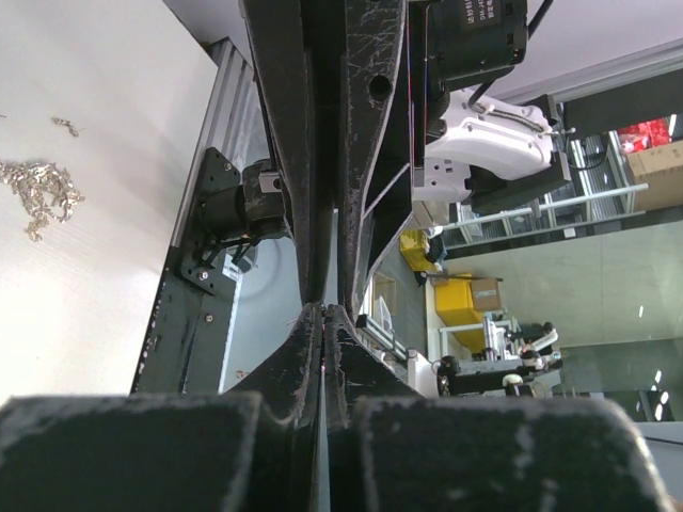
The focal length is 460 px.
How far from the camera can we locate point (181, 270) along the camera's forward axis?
533 millimetres

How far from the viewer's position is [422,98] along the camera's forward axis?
198 mm

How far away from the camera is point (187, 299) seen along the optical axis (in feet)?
1.78

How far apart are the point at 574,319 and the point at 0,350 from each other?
202.75 inches

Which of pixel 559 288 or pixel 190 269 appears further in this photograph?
pixel 559 288

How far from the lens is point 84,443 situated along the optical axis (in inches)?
1.23

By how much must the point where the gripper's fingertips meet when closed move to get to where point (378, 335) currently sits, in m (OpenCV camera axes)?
(0.085, 0.156, 0.859)

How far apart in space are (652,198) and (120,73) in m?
4.48

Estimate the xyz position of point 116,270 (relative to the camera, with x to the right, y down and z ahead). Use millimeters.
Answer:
(-231, 15, 462)

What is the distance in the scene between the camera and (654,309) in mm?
4520

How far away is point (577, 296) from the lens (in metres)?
4.55

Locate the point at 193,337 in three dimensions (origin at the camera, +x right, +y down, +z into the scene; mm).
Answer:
(-175, 97, 537)

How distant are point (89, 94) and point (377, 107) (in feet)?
1.41

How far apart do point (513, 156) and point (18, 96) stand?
1.470 feet

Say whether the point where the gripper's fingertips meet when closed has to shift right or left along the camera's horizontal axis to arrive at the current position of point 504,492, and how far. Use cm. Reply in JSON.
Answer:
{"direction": "right", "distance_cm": 1.6}

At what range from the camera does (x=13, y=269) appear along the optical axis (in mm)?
370

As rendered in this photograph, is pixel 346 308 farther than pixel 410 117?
No

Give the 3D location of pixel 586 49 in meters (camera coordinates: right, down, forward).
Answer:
(0.377, -0.318, 0.712)

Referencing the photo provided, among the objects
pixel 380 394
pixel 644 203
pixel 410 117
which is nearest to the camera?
pixel 380 394

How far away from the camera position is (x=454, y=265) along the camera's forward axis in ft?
14.86

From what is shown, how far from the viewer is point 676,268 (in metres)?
4.20

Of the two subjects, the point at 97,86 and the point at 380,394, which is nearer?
the point at 380,394

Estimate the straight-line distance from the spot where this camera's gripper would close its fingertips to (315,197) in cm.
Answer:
4.0

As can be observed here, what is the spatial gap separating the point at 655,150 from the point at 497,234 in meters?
1.41

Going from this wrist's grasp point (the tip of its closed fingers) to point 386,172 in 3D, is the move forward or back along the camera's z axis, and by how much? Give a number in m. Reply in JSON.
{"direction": "forward", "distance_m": 0.040}

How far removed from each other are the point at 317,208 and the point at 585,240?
456.2 centimetres

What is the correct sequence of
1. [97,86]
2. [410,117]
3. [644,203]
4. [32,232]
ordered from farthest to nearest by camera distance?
1. [644,203]
2. [97,86]
3. [32,232]
4. [410,117]
